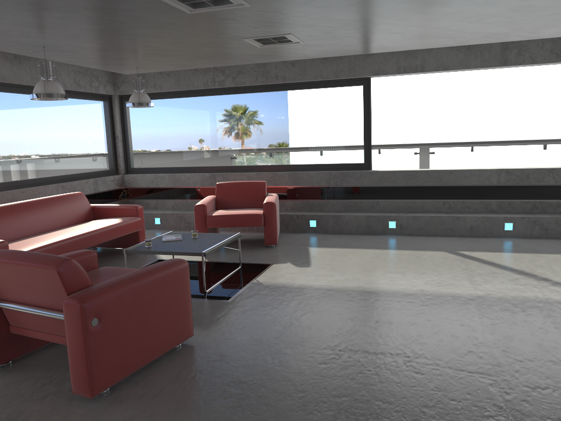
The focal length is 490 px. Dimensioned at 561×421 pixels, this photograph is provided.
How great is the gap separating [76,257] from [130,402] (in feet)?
4.98

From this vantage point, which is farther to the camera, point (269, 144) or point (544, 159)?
point (544, 159)

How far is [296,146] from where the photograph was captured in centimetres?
840

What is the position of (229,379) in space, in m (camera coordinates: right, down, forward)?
(-0.33, 1.11, 3.21)

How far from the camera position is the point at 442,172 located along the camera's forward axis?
24.9 ft

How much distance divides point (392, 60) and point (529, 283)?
410 cm

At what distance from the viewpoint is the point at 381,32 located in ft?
17.2

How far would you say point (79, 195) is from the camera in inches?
277

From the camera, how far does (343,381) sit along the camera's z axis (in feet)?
10.3

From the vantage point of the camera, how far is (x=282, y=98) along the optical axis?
328 inches

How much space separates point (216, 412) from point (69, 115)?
6768mm

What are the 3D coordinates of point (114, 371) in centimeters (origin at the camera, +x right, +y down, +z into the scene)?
(-105, 103, 309)

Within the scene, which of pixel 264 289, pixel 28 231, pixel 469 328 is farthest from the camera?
pixel 28 231

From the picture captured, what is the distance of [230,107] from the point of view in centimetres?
864

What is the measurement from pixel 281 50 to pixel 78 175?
14.2 ft

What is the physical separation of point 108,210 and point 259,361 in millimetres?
4478

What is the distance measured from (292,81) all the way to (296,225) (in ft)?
7.79

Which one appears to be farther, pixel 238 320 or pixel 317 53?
pixel 317 53

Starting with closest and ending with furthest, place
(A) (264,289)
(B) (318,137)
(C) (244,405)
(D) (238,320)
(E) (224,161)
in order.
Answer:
1. (C) (244,405)
2. (D) (238,320)
3. (A) (264,289)
4. (B) (318,137)
5. (E) (224,161)

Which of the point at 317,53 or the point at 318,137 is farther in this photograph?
the point at 318,137

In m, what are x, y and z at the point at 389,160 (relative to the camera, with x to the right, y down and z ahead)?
(2.28, -1.04, 10.18)

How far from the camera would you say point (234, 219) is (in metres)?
6.83

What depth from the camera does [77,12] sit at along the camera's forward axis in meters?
4.00
